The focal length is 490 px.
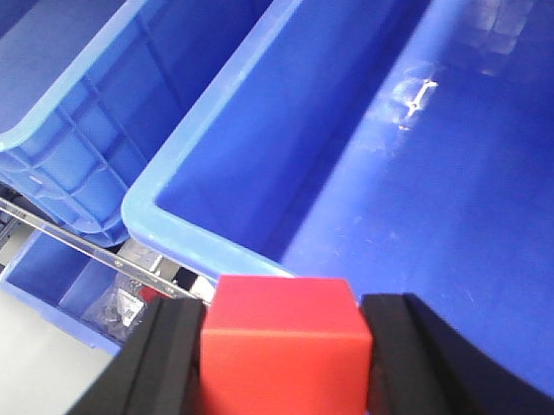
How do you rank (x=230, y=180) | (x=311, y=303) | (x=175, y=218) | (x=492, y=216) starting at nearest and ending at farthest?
(x=311, y=303), (x=175, y=218), (x=230, y=180), (x=492, y=216)

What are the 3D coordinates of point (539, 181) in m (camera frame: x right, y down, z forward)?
(0.216, -0.022, 0.404)

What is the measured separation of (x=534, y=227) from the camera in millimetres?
384

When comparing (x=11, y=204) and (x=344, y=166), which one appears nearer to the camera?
(x=344, y=166)

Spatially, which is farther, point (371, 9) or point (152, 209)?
point (371, 9)

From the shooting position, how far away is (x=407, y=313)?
0.097m

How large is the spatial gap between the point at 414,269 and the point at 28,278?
884 millimetres

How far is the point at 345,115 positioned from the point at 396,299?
384mm

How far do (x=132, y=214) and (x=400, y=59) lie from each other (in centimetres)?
34.2

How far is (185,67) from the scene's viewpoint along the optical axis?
0.402 m

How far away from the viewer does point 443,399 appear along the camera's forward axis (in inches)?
2.94

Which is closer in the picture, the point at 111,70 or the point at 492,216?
the point at 111,70

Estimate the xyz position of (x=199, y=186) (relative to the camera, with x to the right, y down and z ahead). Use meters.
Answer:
(-0.047, -0.013, 0.295)

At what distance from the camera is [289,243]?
41.1 cm

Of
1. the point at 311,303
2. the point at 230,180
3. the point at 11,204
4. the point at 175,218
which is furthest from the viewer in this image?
the point at 11,204

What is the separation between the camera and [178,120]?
1.389ft

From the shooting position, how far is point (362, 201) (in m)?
0.419

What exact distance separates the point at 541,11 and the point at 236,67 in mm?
373

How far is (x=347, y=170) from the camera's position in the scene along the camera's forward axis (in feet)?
1.436

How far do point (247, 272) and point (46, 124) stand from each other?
0.532ft

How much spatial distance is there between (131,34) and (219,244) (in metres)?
0.172

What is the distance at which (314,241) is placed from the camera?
0.408m

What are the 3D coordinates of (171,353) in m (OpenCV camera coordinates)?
(-0.019, 0.026, 0.088)
